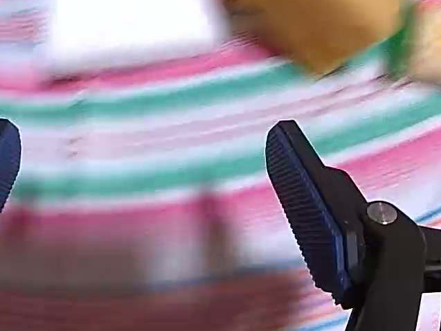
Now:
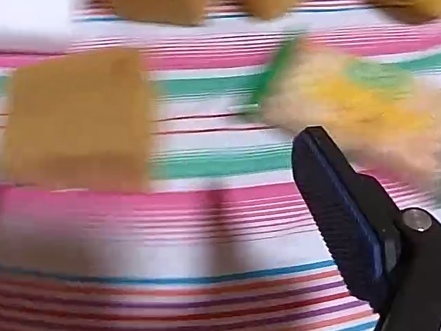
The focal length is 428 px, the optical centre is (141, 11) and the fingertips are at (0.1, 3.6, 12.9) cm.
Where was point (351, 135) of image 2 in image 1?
out of view
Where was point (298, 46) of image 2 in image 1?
[420, 6]
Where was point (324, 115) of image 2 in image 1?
out of view
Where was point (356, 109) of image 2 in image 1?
out of view
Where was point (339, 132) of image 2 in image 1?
out of view
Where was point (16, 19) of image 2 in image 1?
[159, 31]
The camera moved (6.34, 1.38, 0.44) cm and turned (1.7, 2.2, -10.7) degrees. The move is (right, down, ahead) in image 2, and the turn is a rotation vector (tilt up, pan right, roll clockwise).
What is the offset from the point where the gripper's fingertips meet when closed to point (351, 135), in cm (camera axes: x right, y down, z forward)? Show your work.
Same point in image 1: out of view, so can't triangulate
Depth by eye ≈ 15.6 cm
Right of the camera ≈ 8.7 cm
Down from the camera ≈ 5.1 cm
Offset = (right, down, depth) - fingertips = (8.7, 5.1, 15.6) - (0.1, 3.6, 12.9) = (8.6, 1.5, 2.7) cm
Would closing now pinch that exact spot? no
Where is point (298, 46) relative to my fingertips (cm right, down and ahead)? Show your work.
Same point in image 1: (420, 6)
Lens distortion: too large to triangulate
Depth by eye ≈ 19.8 cm
Right of the camera ≈ 7.7 cm
Down from the camera ≈ 1.7 cm
Offset = (right, down, depth) - fingertips = (7.7, 1.7, 19.8) - (0.1, 3.6, 12.9) = (7.6, -1.9, 6.9) cm
Would closing now pinch that exact spot? no
